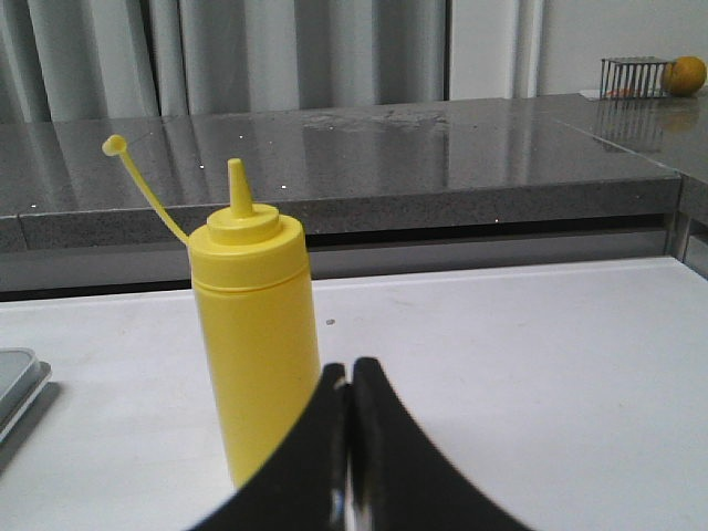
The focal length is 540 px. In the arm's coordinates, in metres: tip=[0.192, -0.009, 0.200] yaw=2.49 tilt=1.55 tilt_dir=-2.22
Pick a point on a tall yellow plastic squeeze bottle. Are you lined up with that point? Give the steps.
Tall yellow plastic squeeze bottle: pixel (251, 284)
Where the gripper would land if lowered straight down: below the picture
Gap right in the picture ≈ -0.056 m
Gap up in the picture ≈ 0.148 m
Picture right, in the arm's axes = (cos(yaw), sin(yaw)) = (cos(2.49), sin(2.49)) = (-0.795, 0.606)
Picture up, in the arm's axes = (-sin(yaw), cos(yaw)) = (-0.606, -0.795)
Move = gap right * picture right + gap up * picture up = -0.056 * (-0.795, 0.606) + 0.148 * (-0.606, -0.795) = (-0.045, -0.152) m
Goal = tip + move = (0.192, -0.009) + (-0.045, -0.152) = (0.147, -0.161) m
Length of the move = sqrt((-0.045)^2 + (-0.152)^2) = 0.159 m
Lined up (within 0.02 m)? 0.159 >= 0.02, so no
